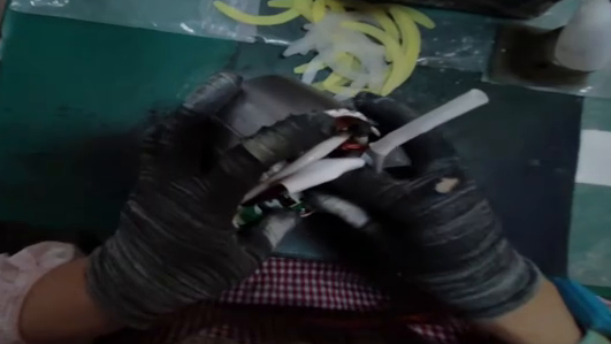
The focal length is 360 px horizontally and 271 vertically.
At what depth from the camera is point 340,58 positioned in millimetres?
312

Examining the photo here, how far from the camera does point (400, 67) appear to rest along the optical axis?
32.7 cm

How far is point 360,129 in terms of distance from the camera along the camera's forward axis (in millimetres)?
219

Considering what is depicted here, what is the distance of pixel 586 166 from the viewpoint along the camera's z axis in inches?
15.15

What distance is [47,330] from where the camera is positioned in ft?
0.549

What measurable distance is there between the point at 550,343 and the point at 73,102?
1.201 feet

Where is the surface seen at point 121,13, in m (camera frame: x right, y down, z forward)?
(-0.146, -0.172, 0.254)

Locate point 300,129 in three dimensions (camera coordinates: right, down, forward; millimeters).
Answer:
(-3, -25, 163)

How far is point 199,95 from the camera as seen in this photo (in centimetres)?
17.4

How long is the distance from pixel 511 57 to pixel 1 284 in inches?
17.19

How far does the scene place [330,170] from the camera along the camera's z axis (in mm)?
196

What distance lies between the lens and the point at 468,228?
212 mm

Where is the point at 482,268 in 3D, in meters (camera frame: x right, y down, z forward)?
(0.085, 0.064, 0.220)

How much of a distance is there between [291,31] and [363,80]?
8.1 cm

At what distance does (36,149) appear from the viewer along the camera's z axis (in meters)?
0.253
